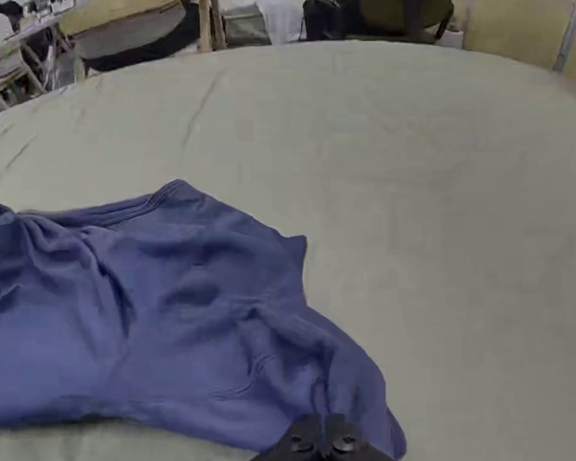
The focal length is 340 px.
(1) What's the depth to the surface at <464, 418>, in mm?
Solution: 174 mm
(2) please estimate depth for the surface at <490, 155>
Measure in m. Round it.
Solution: 0.39 m
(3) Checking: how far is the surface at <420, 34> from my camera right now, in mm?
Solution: 1207 mm
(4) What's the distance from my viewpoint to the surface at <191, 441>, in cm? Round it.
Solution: 18 cm
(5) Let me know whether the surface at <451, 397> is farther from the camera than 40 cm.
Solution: no
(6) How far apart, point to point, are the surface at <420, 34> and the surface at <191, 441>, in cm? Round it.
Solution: 152 cm
